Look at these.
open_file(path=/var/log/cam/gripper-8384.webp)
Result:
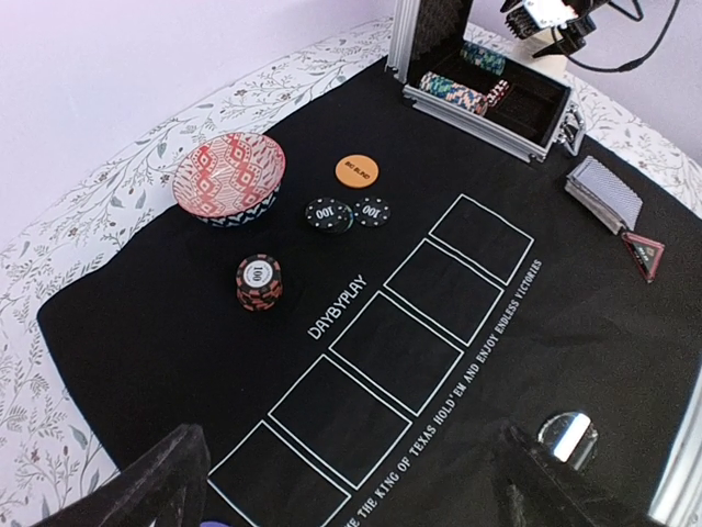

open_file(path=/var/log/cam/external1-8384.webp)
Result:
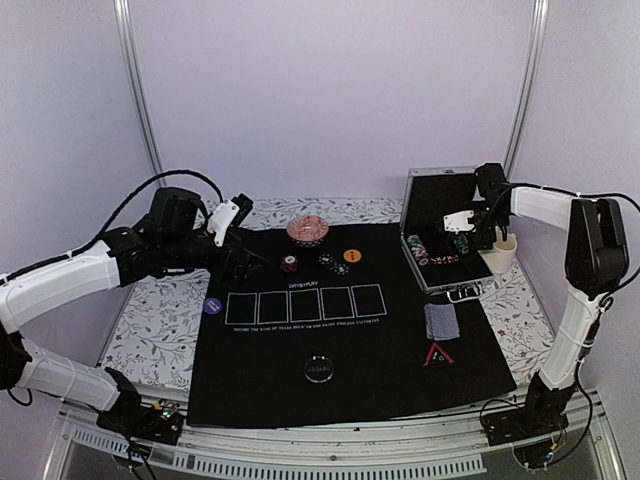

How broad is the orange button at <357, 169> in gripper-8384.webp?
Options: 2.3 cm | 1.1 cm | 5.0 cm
5.0 cm
